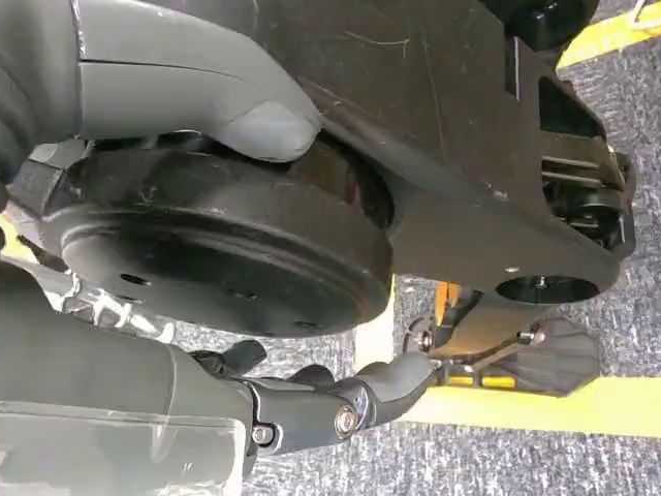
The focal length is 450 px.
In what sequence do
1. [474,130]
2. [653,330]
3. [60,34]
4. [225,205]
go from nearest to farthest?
[60,34], [225,205], [474,130], [653,330]

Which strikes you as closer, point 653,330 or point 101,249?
point 101,249

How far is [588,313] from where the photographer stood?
0.530 metres

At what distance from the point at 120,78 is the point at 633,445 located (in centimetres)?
56.8

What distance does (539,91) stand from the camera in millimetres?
209

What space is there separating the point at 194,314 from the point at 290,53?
0.093 meters

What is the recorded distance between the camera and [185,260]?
119 mm

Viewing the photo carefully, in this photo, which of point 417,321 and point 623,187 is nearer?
point 623,187

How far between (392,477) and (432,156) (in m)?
0.561

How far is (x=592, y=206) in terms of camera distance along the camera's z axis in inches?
8.06

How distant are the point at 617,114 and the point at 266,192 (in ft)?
2.074

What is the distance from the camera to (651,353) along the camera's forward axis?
0.483 meters

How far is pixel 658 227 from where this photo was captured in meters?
0.519

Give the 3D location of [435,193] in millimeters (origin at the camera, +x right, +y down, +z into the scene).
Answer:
(35, -18, 154)

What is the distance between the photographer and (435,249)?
0.195m

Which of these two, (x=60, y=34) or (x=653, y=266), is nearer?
(x=60, y=34)

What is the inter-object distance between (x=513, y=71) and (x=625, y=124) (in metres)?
0.500

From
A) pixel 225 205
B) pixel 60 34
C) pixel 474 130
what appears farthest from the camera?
pixel 474 130

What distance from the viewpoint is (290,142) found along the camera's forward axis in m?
0.114

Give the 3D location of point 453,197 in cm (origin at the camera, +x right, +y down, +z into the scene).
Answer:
(4.2, -1.7, 15.7)

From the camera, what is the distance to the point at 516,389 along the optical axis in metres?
0.538

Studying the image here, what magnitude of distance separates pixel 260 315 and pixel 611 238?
16.7 centimetres

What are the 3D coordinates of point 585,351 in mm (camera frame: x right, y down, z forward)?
(284, 116, 508)
